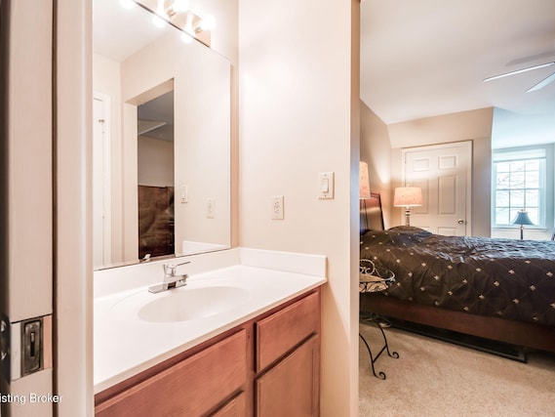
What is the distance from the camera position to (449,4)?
75.5 inches

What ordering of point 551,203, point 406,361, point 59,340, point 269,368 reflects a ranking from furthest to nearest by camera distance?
point 551,203, point 406,361, point 269,368, point 59,340

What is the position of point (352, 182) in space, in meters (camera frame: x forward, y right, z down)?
(1.21, 0.34, -0.12)

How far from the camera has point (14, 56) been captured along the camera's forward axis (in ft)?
1.04

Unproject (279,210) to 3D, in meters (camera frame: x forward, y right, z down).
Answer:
(1.40, 0.01, 0.01)

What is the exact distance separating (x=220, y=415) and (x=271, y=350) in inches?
9.8

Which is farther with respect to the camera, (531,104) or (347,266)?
(531,104)

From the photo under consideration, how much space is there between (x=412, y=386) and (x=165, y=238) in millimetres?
1831

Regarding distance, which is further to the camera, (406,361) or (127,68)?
(406,361)

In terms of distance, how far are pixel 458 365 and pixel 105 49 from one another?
2.89m

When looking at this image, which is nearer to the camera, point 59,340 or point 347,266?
point 59,340

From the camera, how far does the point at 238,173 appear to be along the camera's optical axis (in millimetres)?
1566

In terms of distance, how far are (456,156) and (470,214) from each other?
93 cm

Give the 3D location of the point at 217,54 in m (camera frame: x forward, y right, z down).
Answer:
(1.47, -0.35, -0.87)

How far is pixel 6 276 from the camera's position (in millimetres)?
314

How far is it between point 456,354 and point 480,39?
2.61 meters

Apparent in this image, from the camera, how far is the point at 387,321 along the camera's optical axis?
2.63 meters

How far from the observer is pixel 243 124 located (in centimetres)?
155

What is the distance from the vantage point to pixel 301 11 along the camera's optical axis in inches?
51.7

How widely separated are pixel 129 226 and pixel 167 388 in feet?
2.31

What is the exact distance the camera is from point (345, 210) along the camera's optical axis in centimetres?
121

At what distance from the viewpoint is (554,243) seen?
2901 millimetres

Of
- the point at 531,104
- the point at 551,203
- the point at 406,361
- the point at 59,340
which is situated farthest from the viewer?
the point at 551,203
